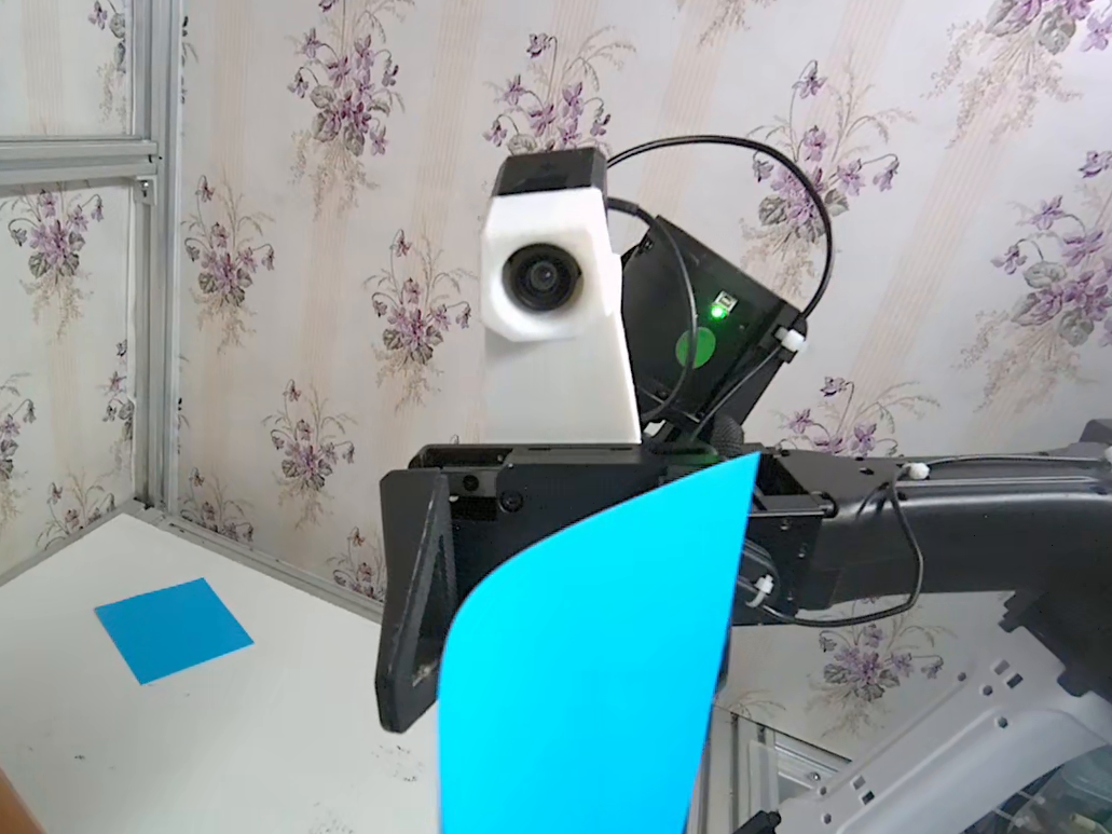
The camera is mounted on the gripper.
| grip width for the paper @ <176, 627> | 0.11 meters |
